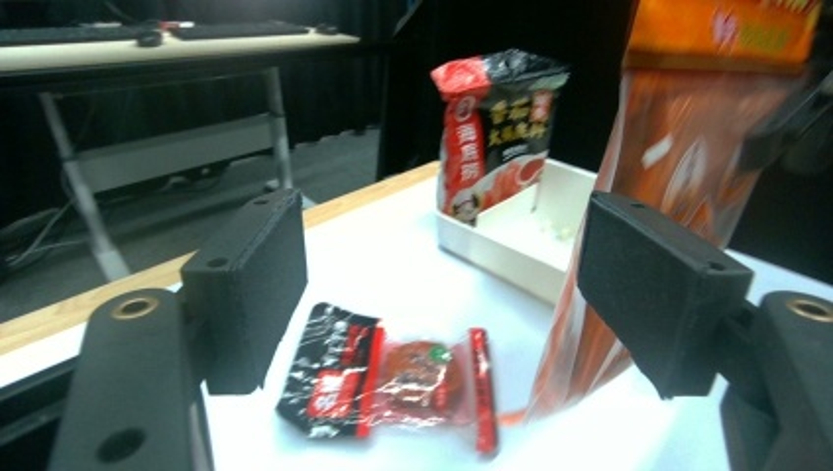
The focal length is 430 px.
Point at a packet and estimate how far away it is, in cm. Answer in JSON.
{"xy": [498, 89], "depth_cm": 41.9}
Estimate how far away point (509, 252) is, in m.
0.423
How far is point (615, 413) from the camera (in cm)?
32.3
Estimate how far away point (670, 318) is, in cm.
7.6
